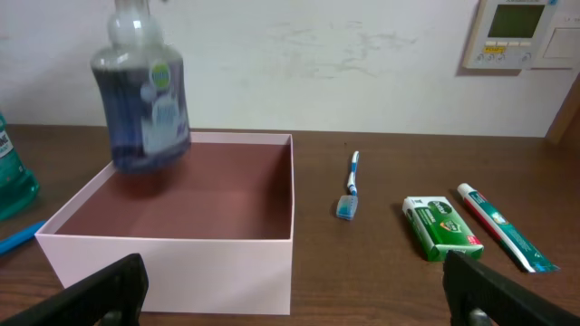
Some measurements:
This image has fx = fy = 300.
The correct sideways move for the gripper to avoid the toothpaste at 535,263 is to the left.
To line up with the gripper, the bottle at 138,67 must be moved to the right in this image.
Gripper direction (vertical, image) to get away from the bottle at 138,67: down.
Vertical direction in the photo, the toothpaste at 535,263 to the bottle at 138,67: up.
